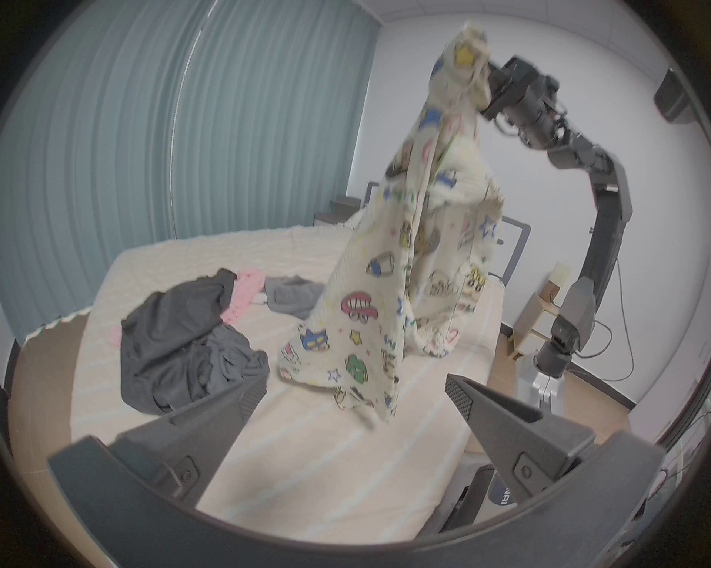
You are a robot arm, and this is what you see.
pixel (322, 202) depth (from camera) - 1935 millimeters
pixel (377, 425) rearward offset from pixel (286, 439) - 49 millimeters
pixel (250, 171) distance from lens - 1221 millimeters
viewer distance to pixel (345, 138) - 1686 millimeters
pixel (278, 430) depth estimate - 256 millimeters
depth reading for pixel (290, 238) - 1154 millimeters
